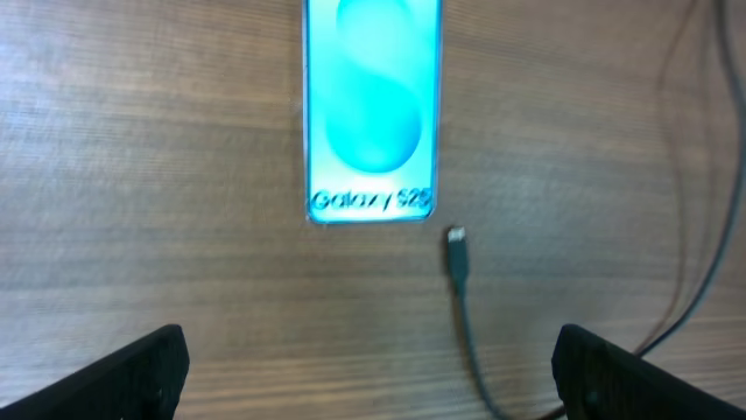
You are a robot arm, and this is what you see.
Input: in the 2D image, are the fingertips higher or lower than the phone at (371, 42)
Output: Lower.
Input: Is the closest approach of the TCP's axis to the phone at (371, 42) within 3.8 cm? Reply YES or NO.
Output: NO.
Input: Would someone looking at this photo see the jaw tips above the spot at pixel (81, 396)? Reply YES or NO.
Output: YES.
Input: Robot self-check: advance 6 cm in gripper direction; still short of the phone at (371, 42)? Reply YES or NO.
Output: YES.
